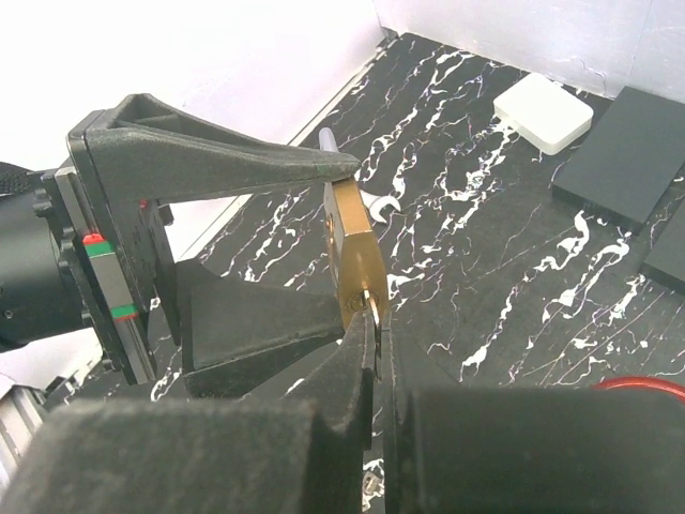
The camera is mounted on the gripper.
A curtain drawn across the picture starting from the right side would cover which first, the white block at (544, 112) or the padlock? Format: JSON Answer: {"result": "the white block"}
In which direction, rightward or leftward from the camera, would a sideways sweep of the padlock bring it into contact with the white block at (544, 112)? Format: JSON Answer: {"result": "rightward"}
